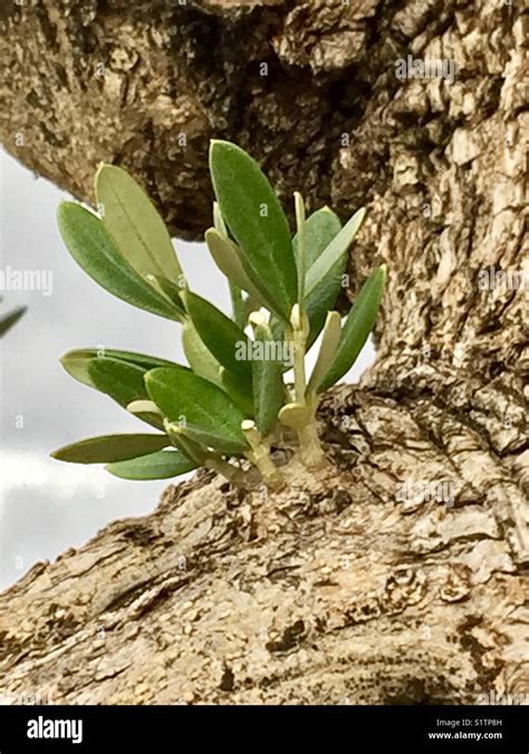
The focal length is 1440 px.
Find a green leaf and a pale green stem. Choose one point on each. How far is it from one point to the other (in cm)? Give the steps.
Green leaf: pixel (255, 223), depth ≈ 32.9 cm
Pale green stem: pixel (261, 455), depth ≈ 33.2 cm
Offset in the image plane ≈ 5.3 cm
Depth offset = 33.2 - 32.9 = 0.3 cm
Total distance = √(offset in the image plane² + depth offset²) = √(5.3² + 0.3²) = 5.3 cm
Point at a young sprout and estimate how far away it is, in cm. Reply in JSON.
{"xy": [220, 341], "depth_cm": 32.9}
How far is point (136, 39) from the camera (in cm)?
41.2
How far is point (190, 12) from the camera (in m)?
0.41
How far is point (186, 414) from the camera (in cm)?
32.3
